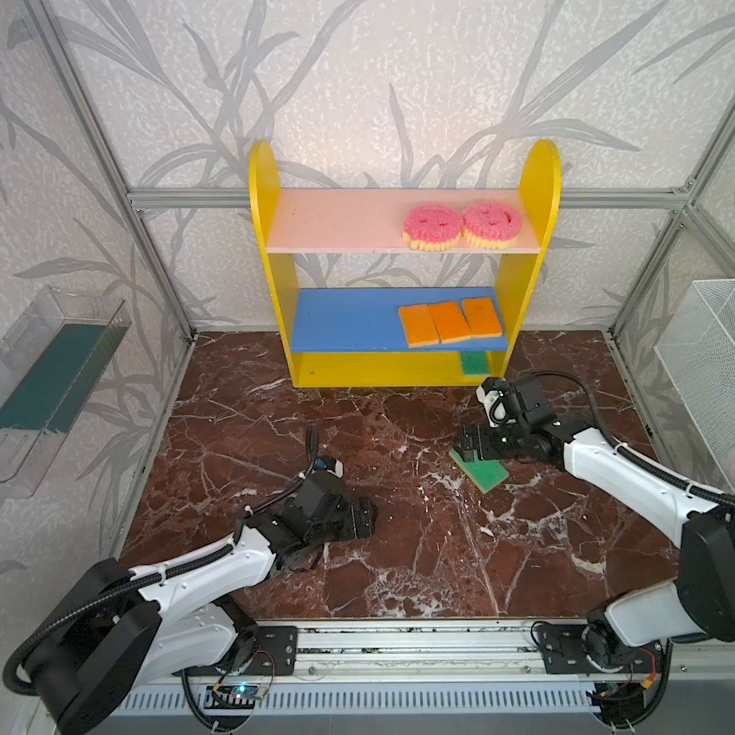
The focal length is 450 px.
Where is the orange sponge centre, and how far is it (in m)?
(449, 322), 1.038 m
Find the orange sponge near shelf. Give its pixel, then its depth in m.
(482, 320), 1.039 m
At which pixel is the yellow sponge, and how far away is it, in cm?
(419, 327), 104.2 cm
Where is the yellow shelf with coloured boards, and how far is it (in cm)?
(337, 337), 101.8 cm
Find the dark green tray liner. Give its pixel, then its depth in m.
(62, 381), 0.650 m
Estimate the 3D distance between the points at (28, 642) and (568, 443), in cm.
61.5
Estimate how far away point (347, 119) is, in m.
0.87
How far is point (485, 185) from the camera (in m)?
0.97
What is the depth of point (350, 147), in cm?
90.7
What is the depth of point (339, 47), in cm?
77.8
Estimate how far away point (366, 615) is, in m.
0.79
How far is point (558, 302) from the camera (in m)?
1.23
